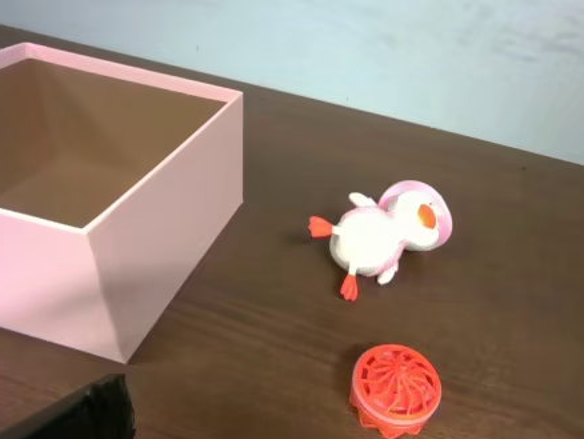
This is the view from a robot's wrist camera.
* **the round orange ribbed plastic toy at (x=394, y=378)–the box at (x=80, y=147) distance:** 347 millimetres.
* **the round orange ribbed plastic toy at (x=394, y=378) width, estimated:** 49 millimetres.
* **depth reading for the round orange ribbed plastic toy at (x=394, y=378):** 249 millimetres.
